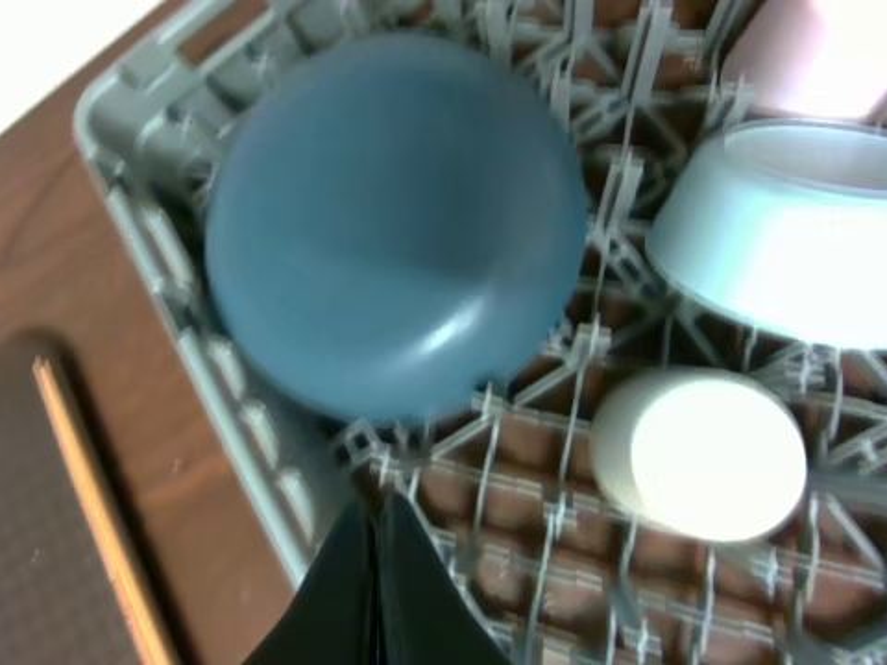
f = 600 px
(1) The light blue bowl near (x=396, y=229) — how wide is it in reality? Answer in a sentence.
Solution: My estimate is 17.9 cm.
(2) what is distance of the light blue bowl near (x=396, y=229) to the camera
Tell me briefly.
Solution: About 26.2 cm from the camera.
